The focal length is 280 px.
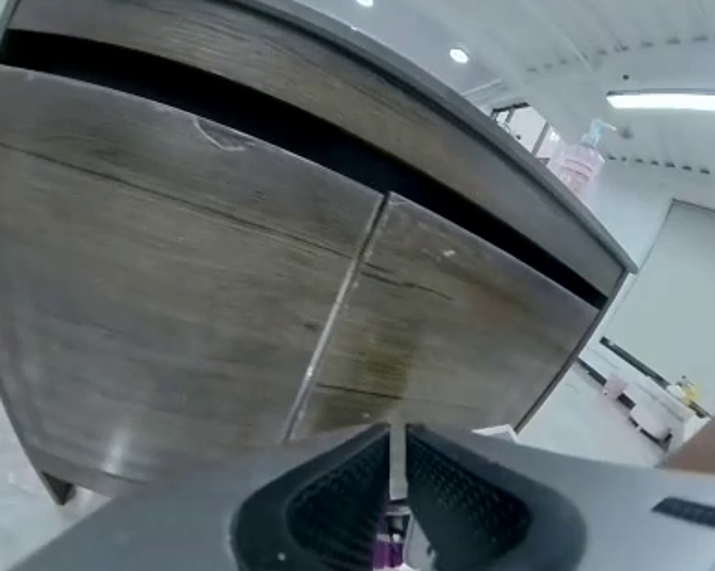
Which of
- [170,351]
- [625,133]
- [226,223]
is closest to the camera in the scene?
[226,223]

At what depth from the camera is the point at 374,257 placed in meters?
0.23

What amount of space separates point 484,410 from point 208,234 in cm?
39.3

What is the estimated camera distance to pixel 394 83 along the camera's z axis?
0.17 m

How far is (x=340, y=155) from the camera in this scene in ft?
0.63

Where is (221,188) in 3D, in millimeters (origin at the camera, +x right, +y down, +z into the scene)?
(-97, -68, 184)

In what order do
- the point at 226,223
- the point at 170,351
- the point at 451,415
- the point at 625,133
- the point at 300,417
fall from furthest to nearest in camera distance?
the point at 625,133, the point at 451,415, the point at 300,417, the point at 170,351, the point at 226,223

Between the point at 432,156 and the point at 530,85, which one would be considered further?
the point at 530,85

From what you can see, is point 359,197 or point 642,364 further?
point 642,364

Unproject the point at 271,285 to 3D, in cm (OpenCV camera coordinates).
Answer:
(-6.9, 0.0, 22.0)

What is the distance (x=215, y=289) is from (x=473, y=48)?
3.54 meters

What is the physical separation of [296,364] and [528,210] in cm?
26.6

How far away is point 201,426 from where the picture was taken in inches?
10.48

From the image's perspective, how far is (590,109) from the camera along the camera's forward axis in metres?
2.20

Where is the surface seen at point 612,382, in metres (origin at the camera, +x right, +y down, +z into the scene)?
(2.802, 1.097, 2.226)

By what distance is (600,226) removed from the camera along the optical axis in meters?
0.25

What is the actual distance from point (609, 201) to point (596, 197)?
224 millimetres

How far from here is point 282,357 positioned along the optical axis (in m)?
0.25

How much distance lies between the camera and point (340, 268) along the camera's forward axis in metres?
0.23

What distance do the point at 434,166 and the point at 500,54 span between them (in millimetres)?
3548

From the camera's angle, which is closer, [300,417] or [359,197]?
[359,197]

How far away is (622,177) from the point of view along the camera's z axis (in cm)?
277.2

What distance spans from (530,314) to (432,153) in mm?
224
